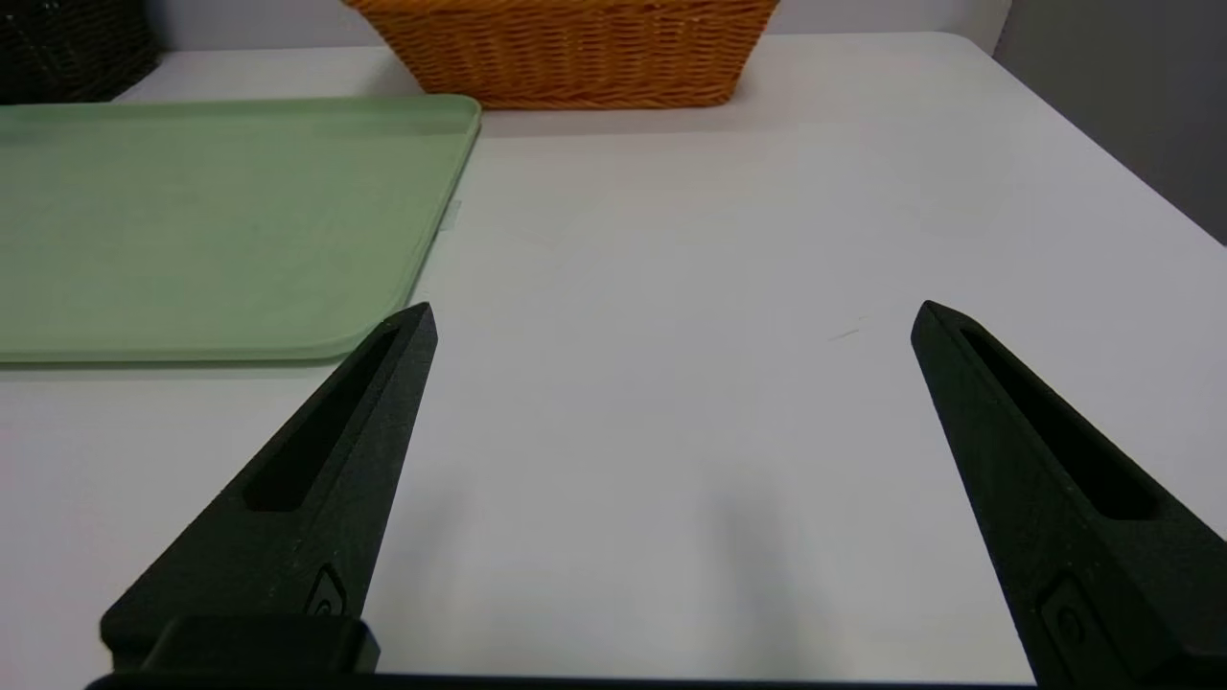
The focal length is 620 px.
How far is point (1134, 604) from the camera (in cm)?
6.4
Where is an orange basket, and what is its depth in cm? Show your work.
Location: (521, 54)
Edge pixels: (396, 54), (749, 54)
Apparent size = 749 - 396 = 353 px
Physical size ≈ 23.5 cm
Distance from the camera = focal length * physical size / apparent size = 620 * 23.5 / 353 = 41.3 cm
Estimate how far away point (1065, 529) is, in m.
0.075
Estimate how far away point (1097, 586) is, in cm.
6.9
